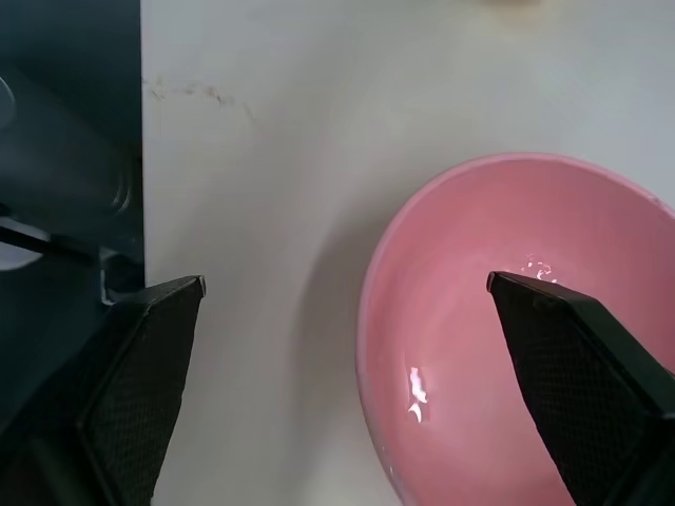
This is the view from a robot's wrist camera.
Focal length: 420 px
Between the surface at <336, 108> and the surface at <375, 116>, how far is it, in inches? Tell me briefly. 0.8in or so.
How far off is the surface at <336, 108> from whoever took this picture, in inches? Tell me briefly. Estimated at 8.3in.
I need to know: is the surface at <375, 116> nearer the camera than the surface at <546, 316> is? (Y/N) N.
